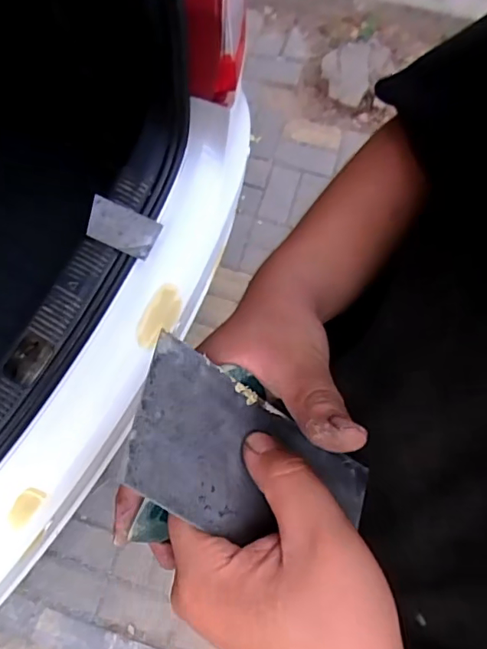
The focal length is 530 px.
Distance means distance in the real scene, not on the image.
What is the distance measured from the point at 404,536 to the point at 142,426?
0.494ft

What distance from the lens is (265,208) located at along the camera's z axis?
1.688 m

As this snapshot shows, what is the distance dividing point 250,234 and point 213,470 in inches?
58.06

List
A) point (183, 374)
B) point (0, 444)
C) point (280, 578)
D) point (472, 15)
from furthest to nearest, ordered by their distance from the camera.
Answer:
point (472, 15) → point (0, 444) → point (183, 374) → point (280, 578)

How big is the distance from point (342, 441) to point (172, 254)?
0.756 meters

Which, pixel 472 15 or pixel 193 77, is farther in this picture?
pixel 472 15

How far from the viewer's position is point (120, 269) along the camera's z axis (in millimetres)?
879

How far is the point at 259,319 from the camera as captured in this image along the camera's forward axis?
28.9cm

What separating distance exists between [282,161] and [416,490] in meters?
1.537

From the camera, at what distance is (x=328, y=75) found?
176.4 cm

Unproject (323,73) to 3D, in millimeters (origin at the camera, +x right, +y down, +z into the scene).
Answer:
(245, -805, 1768)

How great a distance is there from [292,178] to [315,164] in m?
0.091

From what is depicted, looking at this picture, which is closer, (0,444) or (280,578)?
(280,578)

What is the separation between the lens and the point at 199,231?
3.164 ft

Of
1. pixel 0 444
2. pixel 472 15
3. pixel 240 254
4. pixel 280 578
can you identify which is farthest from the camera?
pixel 472 15

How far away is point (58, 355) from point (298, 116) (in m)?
1.250

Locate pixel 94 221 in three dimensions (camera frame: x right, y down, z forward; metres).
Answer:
(-0.262, -0.181, 0.894)

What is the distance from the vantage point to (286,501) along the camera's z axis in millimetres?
231

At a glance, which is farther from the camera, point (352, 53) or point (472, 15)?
point (472, 15)

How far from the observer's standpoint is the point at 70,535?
4.228 ft

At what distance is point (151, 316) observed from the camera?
2.910ft

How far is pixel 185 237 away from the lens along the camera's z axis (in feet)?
3.113

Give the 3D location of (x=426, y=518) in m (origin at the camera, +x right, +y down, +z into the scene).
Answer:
(0.087, 0.094, 0.270)
